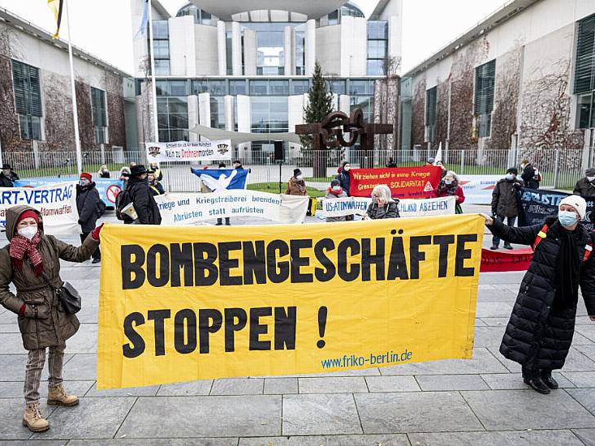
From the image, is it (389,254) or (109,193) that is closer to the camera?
(389,254)

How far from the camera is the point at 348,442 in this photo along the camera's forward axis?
3.66 meters

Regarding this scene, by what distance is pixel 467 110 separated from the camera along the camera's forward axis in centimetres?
4397

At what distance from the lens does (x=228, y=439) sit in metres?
3.69

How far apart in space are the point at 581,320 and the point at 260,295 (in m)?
4.73

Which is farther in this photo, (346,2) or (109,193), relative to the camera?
(346,2)

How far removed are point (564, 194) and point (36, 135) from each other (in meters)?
41.9

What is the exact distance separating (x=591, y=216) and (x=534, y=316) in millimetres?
3611

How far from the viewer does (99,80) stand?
5066cm

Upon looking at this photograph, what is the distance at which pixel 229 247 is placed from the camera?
12.8 feet

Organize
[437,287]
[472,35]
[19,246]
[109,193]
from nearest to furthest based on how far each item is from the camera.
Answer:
[19,246] < [437,287] < [109,193] < [472,35]

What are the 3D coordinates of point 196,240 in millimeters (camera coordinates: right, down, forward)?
(-850, 146, 3881)

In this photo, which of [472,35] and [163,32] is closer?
[472,35]

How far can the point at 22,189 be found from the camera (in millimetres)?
9063

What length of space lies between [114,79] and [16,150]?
20871 mm

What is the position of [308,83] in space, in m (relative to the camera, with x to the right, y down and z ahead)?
(1.35, -16.82, 56.09)

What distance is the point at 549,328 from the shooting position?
14.2 ft

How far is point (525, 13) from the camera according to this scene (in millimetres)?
34484

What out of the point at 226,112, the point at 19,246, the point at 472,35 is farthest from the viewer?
the point at 226,112

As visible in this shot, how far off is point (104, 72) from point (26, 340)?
180 feet

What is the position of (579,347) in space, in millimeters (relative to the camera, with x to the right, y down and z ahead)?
(3215, 1424, 5415)

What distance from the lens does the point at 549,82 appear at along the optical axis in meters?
32.0

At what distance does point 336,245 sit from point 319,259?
194mm
